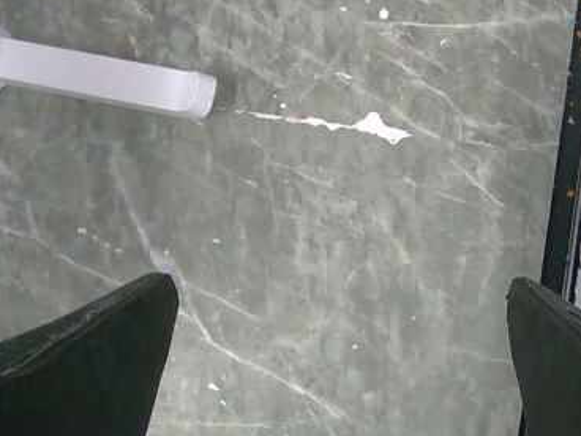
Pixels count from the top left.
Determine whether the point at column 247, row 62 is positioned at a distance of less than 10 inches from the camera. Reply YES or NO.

NO

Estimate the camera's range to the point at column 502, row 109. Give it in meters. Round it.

It's about 0.42 meters away.

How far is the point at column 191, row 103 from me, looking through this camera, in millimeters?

425 millimeters or so.

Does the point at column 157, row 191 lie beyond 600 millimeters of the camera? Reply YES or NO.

NO

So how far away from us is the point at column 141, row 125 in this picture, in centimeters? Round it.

It's roughly 46 centimeters from the lens.

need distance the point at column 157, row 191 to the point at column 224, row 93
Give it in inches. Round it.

roughly 3 inches

